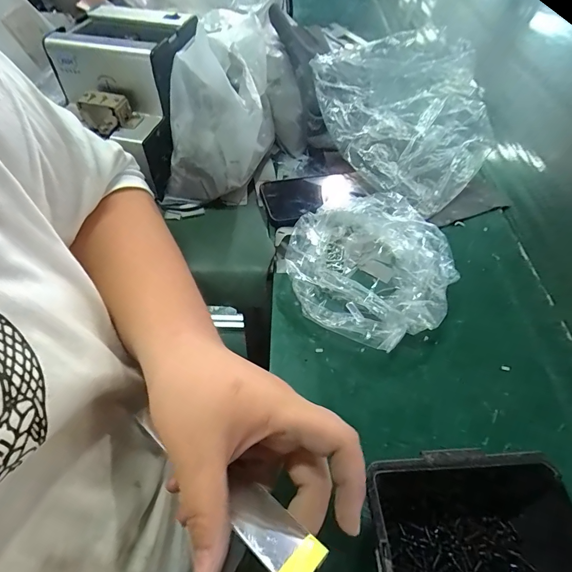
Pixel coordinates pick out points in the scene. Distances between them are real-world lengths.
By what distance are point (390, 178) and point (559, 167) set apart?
926 millimetres

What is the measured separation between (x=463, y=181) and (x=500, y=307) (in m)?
0.204

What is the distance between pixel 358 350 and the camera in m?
0.330

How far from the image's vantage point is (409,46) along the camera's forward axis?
0.480 meters

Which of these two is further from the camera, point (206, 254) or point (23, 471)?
point (206, 254)

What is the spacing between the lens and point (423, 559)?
0.755 ft

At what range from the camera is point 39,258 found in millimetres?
201

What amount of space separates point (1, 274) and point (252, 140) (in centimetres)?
31.0

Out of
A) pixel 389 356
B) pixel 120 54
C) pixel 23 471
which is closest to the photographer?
pixel 23 471

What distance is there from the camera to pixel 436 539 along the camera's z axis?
23.6cm

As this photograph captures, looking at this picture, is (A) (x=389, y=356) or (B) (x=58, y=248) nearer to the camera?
(B) (x=58, y=248)

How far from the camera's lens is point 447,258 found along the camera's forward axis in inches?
13.70

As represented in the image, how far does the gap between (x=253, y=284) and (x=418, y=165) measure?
0.986ft

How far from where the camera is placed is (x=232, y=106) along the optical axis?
379mm

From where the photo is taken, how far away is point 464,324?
1.151 ft

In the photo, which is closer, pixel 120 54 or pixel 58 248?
pixel 58 248

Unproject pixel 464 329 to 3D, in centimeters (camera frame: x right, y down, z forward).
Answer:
(17.1, 4.2, 34.8)

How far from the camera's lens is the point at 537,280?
0.392m

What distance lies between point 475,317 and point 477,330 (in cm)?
1.6

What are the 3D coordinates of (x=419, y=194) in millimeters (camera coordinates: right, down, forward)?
(167, -114, 453)

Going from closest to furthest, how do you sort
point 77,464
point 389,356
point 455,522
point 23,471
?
1. point 23,471
2. point 77,464
3. point 455,522
4. point 389,356

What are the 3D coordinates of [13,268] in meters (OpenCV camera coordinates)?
(-0.139, -0.009, 0.178)

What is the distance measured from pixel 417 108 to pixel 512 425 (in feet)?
1.390
